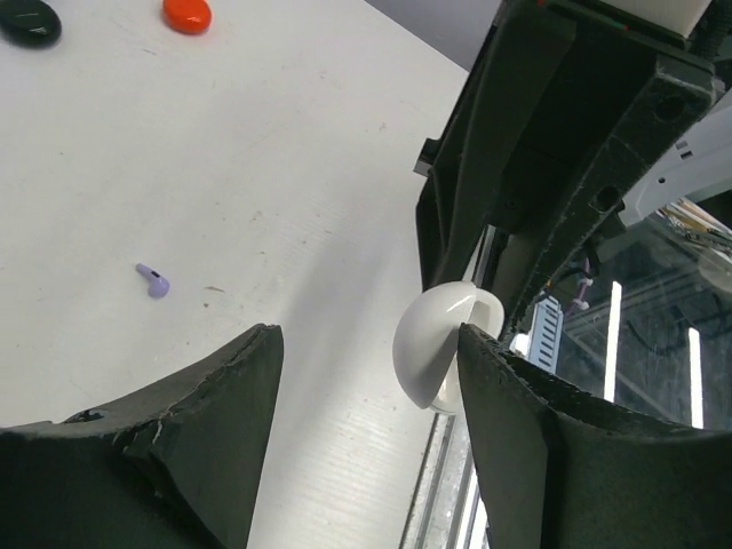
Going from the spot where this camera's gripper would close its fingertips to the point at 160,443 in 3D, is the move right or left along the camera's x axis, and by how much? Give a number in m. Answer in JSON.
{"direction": "left", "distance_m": 0.030}

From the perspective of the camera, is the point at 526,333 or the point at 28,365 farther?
the point at 526,333

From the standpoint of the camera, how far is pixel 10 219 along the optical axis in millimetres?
342

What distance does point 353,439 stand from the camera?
38.5 cm

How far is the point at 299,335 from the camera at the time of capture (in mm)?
401

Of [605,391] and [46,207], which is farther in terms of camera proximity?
[605,391]

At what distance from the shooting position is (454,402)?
168mm

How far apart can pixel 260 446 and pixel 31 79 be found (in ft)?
1.433

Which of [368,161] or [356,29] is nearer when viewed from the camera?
[368,161]

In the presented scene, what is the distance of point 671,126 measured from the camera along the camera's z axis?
0.142 metres

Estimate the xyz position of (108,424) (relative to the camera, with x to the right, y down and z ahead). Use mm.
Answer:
(-38, 21, 65)

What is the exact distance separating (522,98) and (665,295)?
0.641 metres

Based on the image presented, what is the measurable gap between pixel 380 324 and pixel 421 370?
0.275m

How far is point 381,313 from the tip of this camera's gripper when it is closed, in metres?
0.295

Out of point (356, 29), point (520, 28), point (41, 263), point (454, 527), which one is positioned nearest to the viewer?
point (520, 28)

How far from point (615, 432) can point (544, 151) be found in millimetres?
141

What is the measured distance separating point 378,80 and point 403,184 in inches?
6.14

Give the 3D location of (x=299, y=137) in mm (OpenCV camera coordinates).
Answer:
(-73, -153, 485)

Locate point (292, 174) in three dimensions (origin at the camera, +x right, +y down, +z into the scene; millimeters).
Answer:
(-77, -108, 463)

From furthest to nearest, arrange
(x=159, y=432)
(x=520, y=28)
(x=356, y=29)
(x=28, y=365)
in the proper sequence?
1. (x=356, y=29)
2. (x=28, y=365)
3. (x=520, y=28)
4. (x=159, y=432)

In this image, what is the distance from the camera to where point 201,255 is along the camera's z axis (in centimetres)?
39.2

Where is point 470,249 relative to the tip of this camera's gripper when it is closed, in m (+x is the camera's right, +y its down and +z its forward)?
(0.039, -0.029, 0.019)

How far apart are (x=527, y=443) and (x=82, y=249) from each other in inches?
14.91

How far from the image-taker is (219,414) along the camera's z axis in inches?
3.55

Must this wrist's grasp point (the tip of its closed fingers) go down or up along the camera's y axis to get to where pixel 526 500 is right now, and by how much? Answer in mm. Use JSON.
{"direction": "down", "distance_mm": 22}

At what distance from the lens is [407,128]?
56.0 centimetres

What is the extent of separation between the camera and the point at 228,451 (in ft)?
0.313
